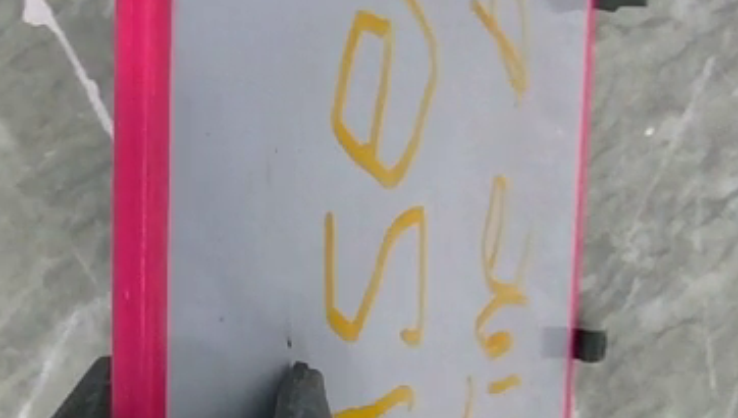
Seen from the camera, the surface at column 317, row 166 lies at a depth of 15.2 centimeters.
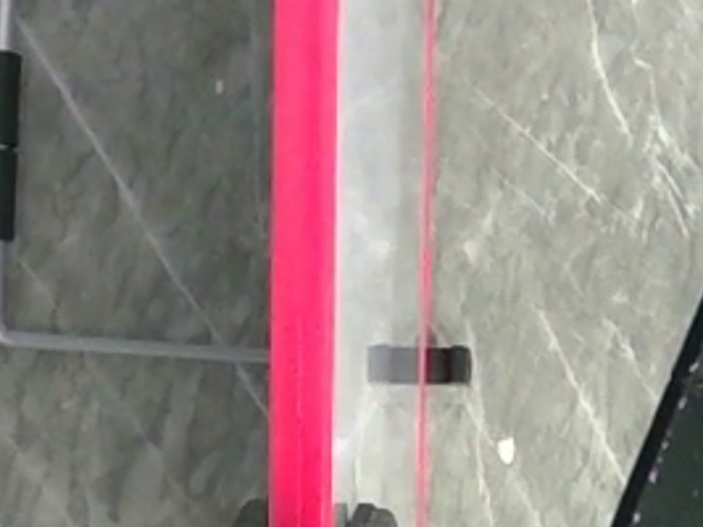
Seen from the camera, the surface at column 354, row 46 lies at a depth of 12.3 centimeters.
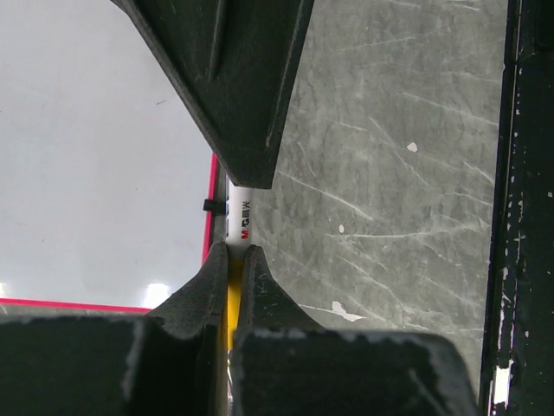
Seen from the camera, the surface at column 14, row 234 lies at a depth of 37.8 centimeters.
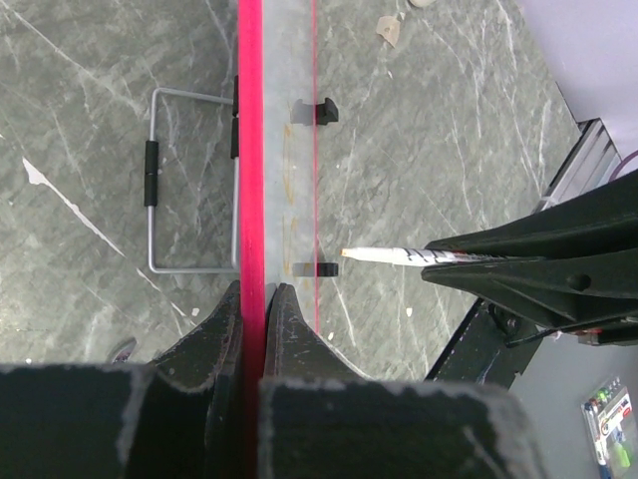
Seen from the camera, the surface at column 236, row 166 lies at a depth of 37.8 centimeters.
